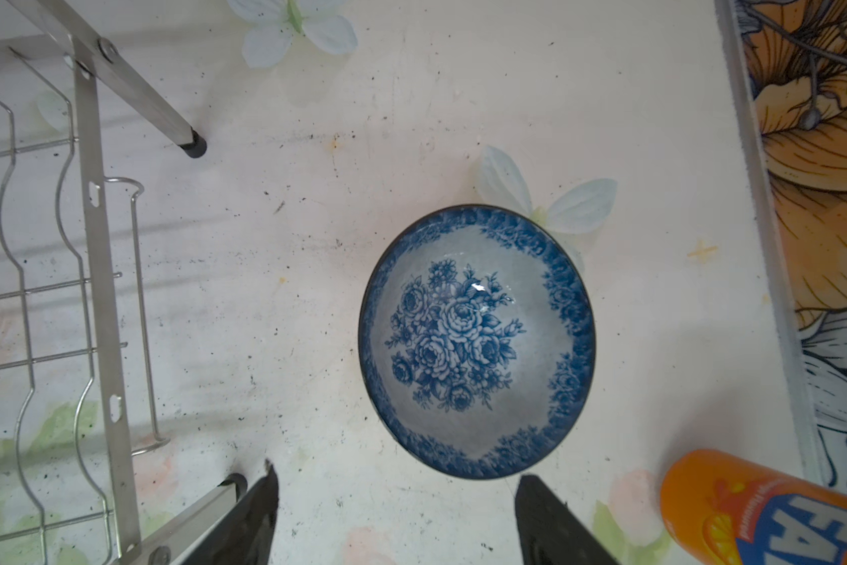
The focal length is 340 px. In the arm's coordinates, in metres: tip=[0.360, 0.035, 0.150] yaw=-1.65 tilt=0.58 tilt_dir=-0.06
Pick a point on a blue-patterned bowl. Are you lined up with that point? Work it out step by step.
Blue-patterned bowl: pixel (475, 339)
Spot straight below the gripper: (395, 443)
Gap right in the picture ≈ 0.048 m
Gap up in the picture ≈ 0.041 m
Picture right, in the arm's axes = (cos(yaw), sin(yaw)) = (cos(-1.65), sin(-1.65)) = (-0.079, -0.997)
Picture up, in the arm's axes = (-sin(yaw), cos(yaw)) = (0.997, -0.079)
Move = gap right × picture right + gap up × picture up = 0.048 × (-0.079, -0.997) + 0.041 × (0.997, -0.079) = (0.037, -0.051) m
Goal = tip + move = (0.360, 0.035) + (0.037, -0.051) = (0.397, -0.016) m
Distance to move = √(0.037² + (-0.051)²) = 0.063 m
Lined up (within 0.02 m)? 0.063 ≥ 0.02, so no
